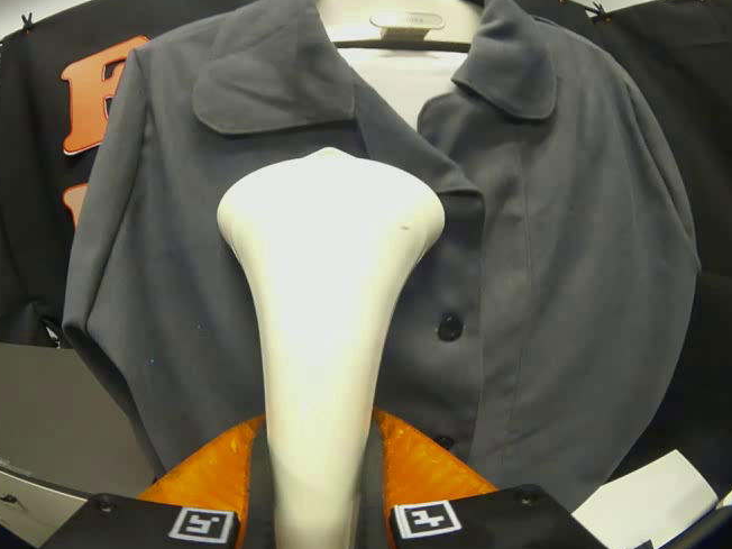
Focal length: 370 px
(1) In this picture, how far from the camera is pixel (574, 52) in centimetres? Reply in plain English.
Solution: The distance between the lens and pixel (574, 52) is 20.7 cm.
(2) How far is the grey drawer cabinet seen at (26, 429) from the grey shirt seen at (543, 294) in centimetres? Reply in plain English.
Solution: The Euclidean distance from the grey drawer cabinet seen at (26, 429) to the grey shirt seen at (543, 294) measures 52.7 cm.
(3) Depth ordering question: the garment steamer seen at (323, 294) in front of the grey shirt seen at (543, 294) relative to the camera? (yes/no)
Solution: yes
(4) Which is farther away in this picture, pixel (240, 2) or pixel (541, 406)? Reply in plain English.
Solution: Seen from the camera, of pixel (240, 2) and pixel (541, 406) the further one is pixel (240, 2).
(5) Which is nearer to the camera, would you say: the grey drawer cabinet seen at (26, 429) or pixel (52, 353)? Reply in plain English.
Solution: From the camera's viewpoint, the closer of the grey drawer cabinet seen at (26, 429) and pixel (52, 353) is the grey drawer cabinet seen at (26, 429).
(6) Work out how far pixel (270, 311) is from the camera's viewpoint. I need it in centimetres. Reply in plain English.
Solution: Along the camera's viewing axis, pixel (270, 311) is 12.4 cm out.
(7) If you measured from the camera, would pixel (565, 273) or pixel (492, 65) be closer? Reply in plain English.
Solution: When pixel (565, 273) and pixel (492, 65) are compared by distance to the camera, the closer is pixel (492, 65).
